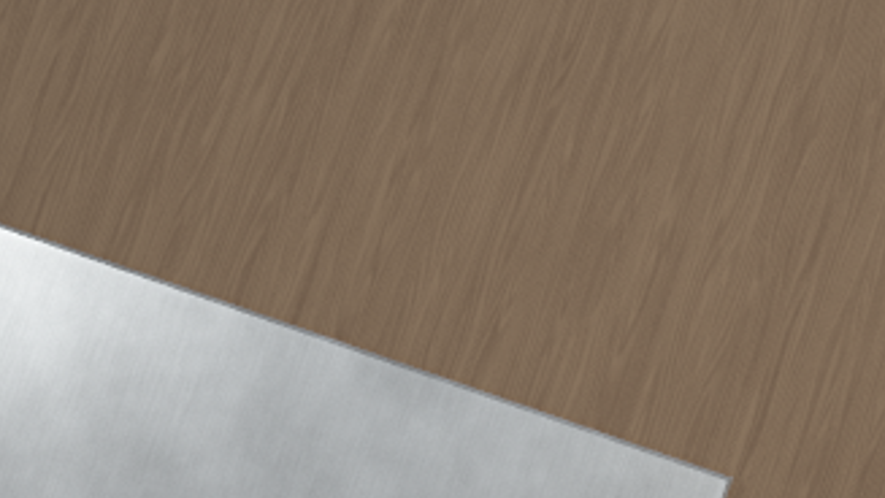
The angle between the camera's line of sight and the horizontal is 79 degrees.
